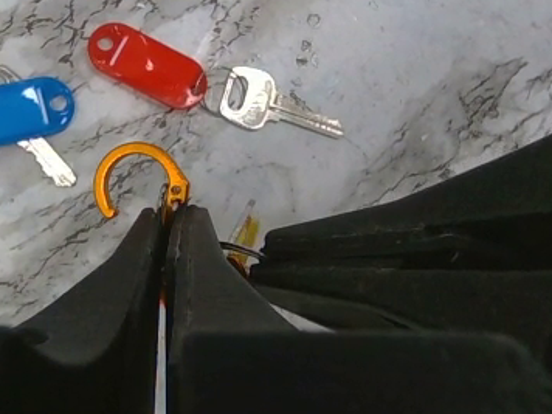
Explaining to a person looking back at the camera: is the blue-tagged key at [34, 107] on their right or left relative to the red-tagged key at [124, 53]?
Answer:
Right
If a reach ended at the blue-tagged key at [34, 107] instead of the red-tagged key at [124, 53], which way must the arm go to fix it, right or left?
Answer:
Right
